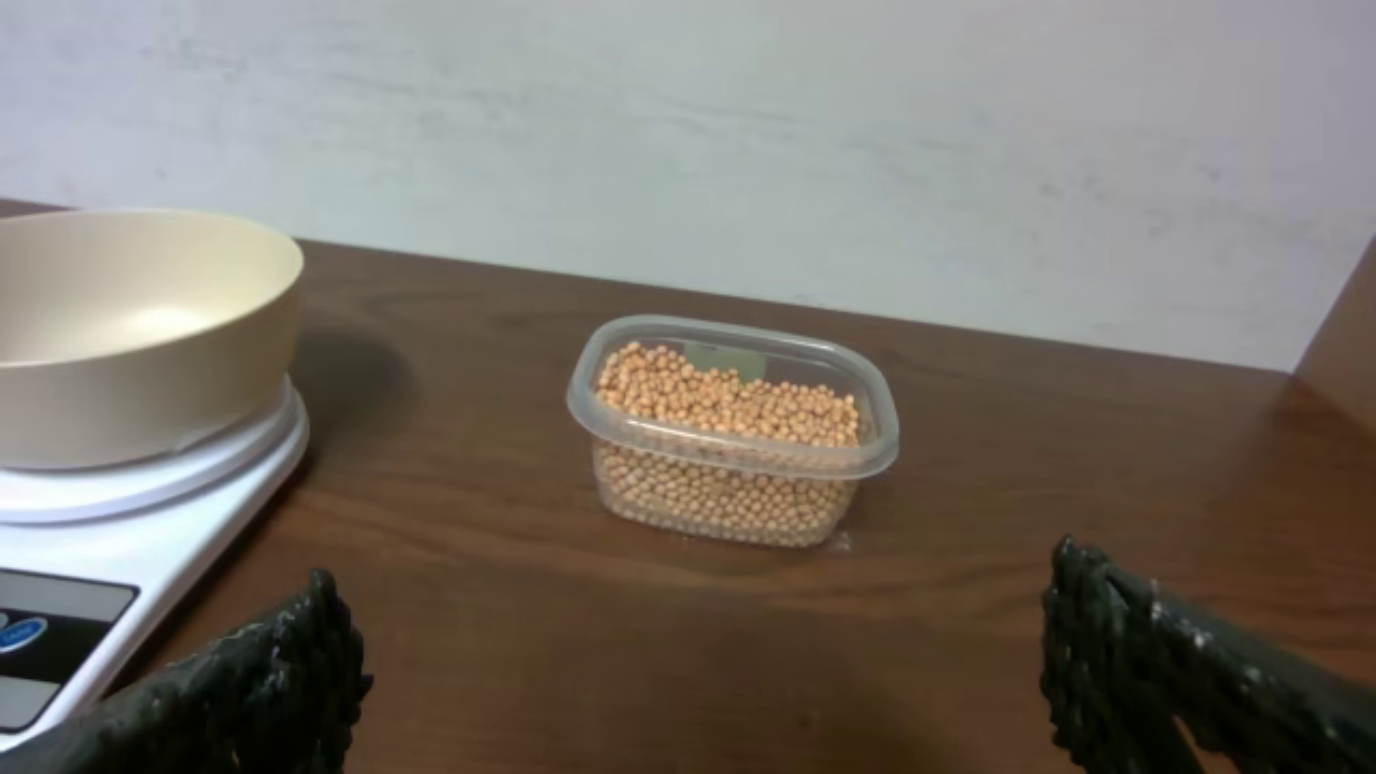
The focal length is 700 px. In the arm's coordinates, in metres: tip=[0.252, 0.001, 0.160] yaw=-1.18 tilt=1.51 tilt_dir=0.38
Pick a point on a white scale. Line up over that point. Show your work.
White scale: at (117, 529)
Going straight down, the gripper lands: below the image
Error right in the image ≈ -0.216 m
Error up in the image ≈ 0.152 m
Image right, in the arm's axes = (cos(yaw), sin(yaw)) = (cos(-1.18), sin(-1.18)) = (0.381, -0.925)
Image up, in the arm's axes = (-sin(yaw), cos(yaw)) = (0.925, 0.381)
Move = error right · image right + error up · image up = -0.216 · (0.381, -0.925) + 0.152 · (0.925, 0.381) = (0.058, 0.258) m
Goal = tip + move = (0.252, 0.001) + (0.058, 0.258) = (0.310, 0.259) m
Distance to move = √(0.058² + 0.258²) = 0.264 m
Lined up before moving (within 0.02 m)? 0.264 ≥ 0.02, so no
